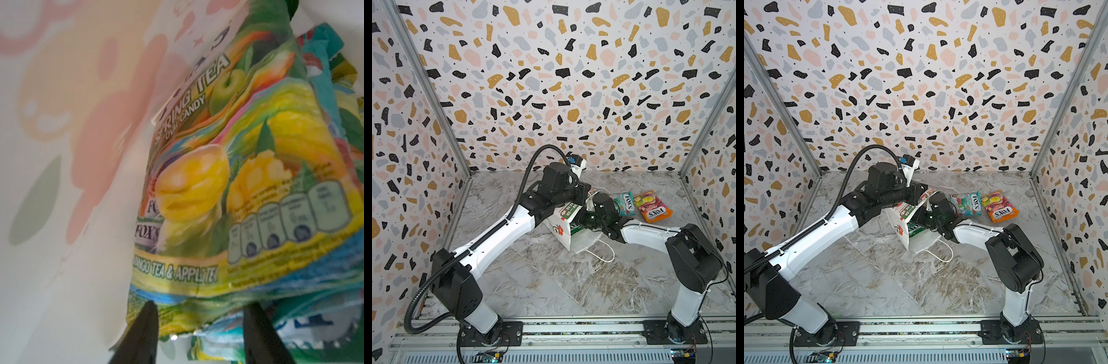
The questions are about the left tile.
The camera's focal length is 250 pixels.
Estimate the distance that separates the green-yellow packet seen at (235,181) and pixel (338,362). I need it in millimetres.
~69 millimetres
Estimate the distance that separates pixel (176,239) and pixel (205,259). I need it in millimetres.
~23 millimetres
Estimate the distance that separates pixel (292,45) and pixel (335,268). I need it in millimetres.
~79 millimetres
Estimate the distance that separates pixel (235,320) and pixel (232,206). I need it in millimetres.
~45 millimetres
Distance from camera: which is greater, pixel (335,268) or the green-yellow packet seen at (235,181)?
the green-yellow packet seen at (235,181)
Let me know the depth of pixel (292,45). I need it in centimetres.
~9.5 centimetres
